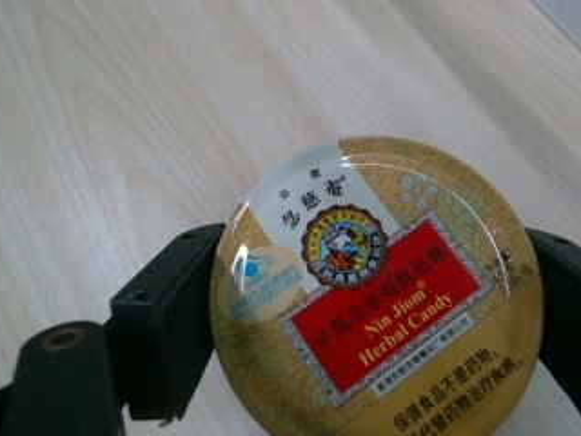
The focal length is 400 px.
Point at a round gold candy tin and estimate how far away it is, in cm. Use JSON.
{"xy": [378, 287], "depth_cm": 7.1}
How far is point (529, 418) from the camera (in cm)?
11.6
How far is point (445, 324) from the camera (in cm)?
6.9
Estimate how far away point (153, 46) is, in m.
0.153
